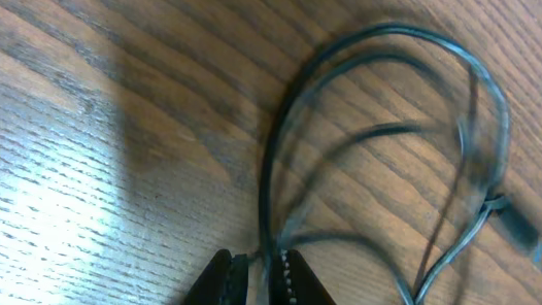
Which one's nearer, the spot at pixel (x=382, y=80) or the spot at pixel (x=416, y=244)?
The spot at pixel (x=382, y=80)

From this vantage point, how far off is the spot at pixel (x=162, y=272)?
13.7 centimetres

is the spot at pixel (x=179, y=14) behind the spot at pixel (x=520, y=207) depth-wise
No

